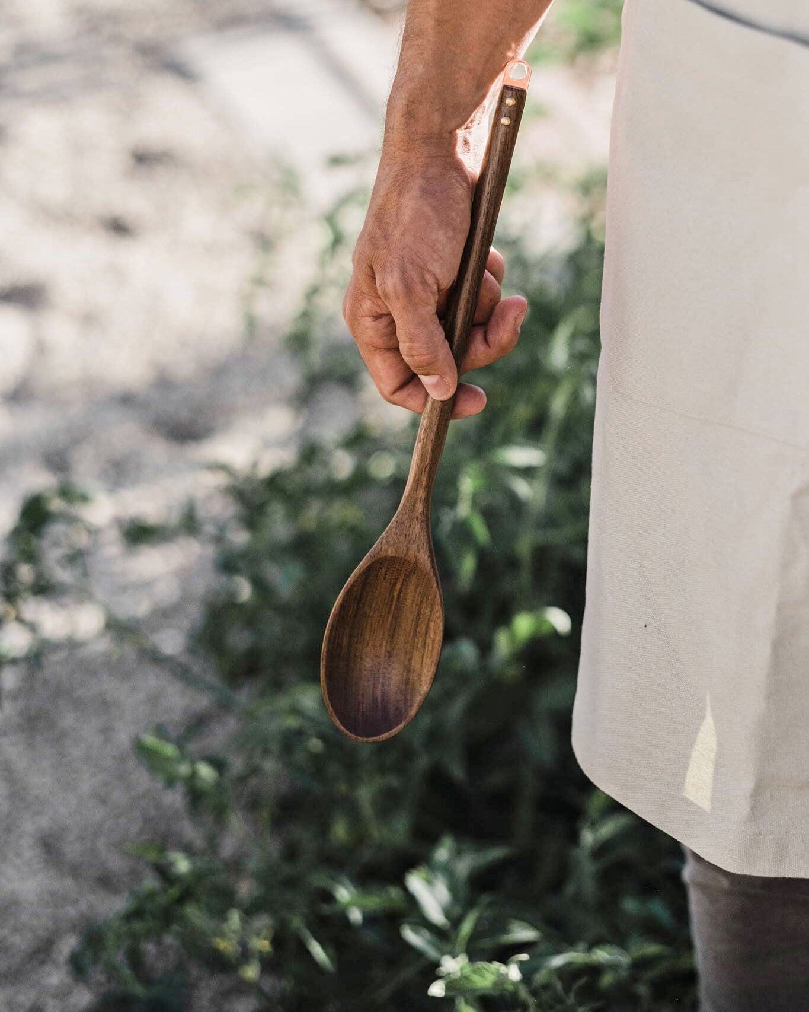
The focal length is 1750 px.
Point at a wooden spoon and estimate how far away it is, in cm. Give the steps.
Location: (402, 556)
Edge pixels: (361, 738), (518, 60)
Apparent size = √((518 - 361)² + (738 - 60)²) = 696 px
True size ≈ 34.0 cm
Distance = focal length · true size / apparent size = 1750 · 34.0 / 696 = 85.5 cm
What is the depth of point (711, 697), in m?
0.758
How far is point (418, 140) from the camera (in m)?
0.819
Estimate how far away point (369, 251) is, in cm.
81.9
